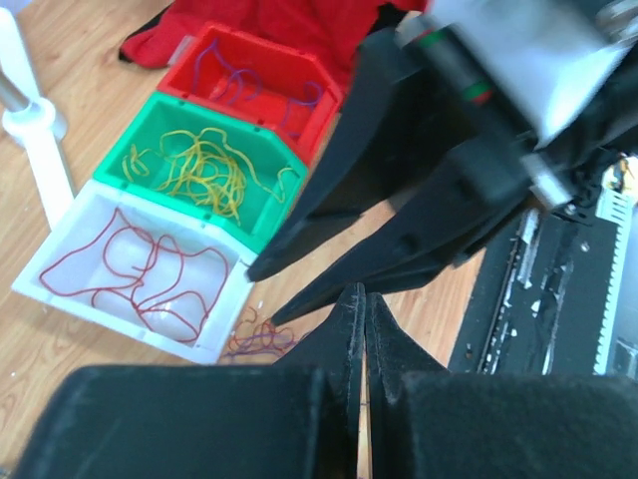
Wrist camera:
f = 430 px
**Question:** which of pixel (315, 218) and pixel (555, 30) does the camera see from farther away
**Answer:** pixel (315, 218)

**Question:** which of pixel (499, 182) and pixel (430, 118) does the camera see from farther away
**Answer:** pixel (430, 118)

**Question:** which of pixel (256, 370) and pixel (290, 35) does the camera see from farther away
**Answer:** pixel (290, 35)

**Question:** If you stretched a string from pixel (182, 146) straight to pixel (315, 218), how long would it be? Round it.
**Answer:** 39 centimeters

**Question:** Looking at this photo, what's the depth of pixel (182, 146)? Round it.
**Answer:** 52 centimeters

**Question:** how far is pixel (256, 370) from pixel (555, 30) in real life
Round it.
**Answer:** 12 centimeters

